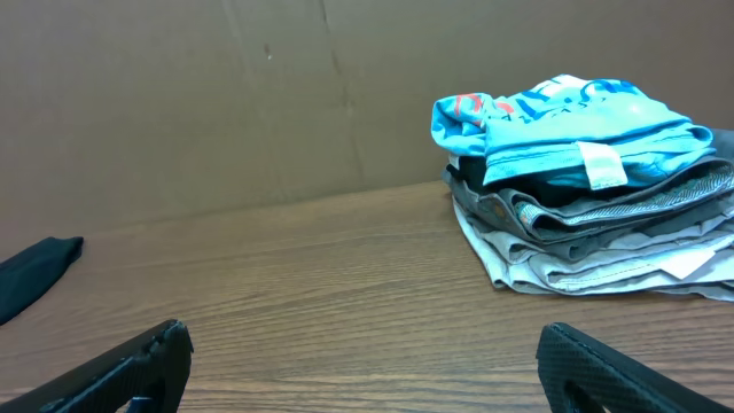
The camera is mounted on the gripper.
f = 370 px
Question: Could you estimate how far pixel x=525, y=369 is from the camera? Use cm.
Answer: Approx. 28.0cm

Question: Relative to pixel x=407, y=395, how far back does pixel x=184, y=314 sit? Use cm.
Answer: Approx. 15.0cm

Question: From the camera's viewpoint, is pixel x=293, y=86 closer in than pixel x=172, y=358? (yes/no)
Answer: No

Question: From where this photo was taken, how far away is pixel x=318, y=218? Use cm.
Answer: Approx. 59.2cm

Question: Say the depth of pixel x=368, y=32. Use cm.
Answer: Approx. 54.5cm

Question: Based on this photo, what's the distance between pixel x=172, y=358 and pixel x=318, y=218? Use cm.
Answer: Approx. 50.6cm

